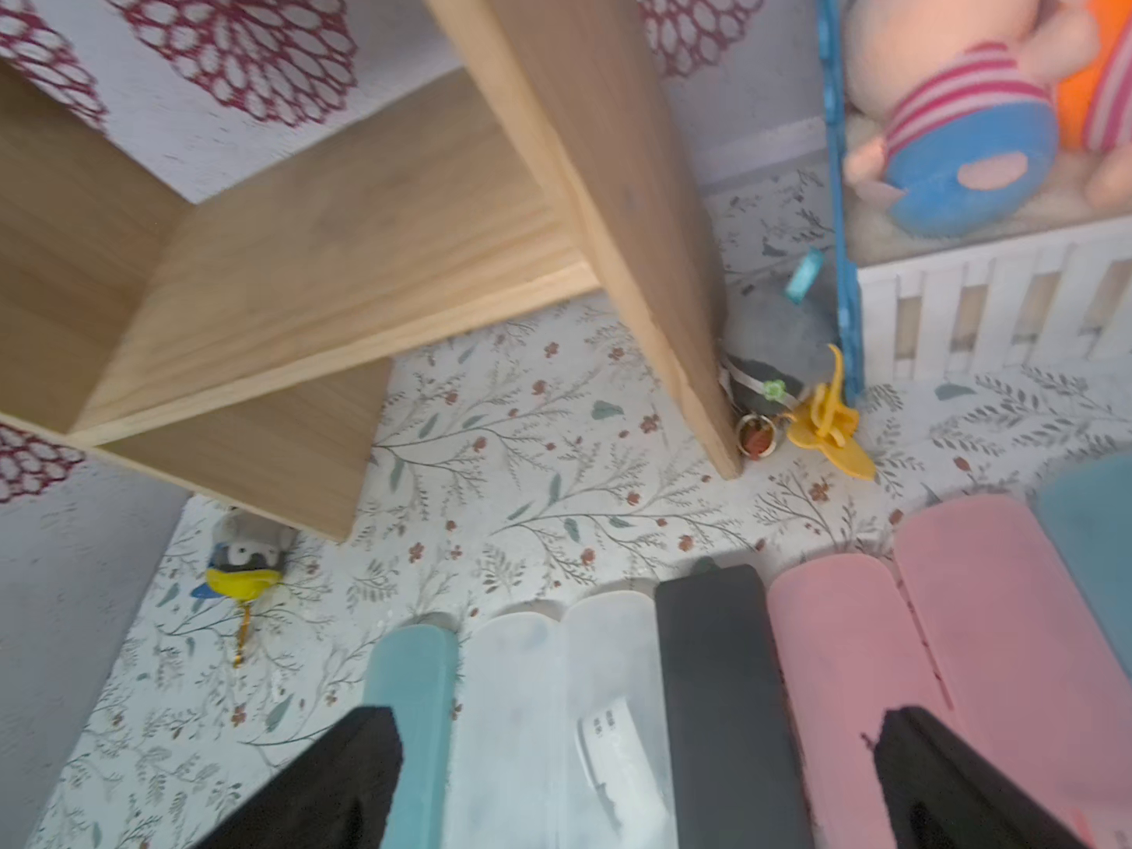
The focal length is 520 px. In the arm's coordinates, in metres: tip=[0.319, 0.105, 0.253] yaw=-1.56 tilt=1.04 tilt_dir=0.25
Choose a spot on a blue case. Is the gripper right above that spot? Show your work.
Blue case: pixel (413, 660)
Going straight down, the gripper lands at: (806, 759)
Error right in the picture ~ -0.282 m
Error up in the picture ~ 0.061 m
Picture right, in the arm's axes = (cos(yaw), sin(yaw)) = (cos(-1.56), sin(-1.56)) = (0.011, -1.000)
Picture up, in the arm's axes = (-sin(yaw), cos(yaw)) = (1.000, 0.011)
Move = error right * picture right + error up * picture up = -0.282 * (0.011, -1.000) + 0.061 * (1.000, 0.011) = (0.058, 0.283) m
Goal = tip + move = (0.319, 0.105) + (0.058, 0.283) = (0.377, 0.388) m
Distance to move = sqrt(0.058**2 + 0.283**2) = 0.289 m
Lined up (within 0.02 m)? 0.289 >= 0.02, so no
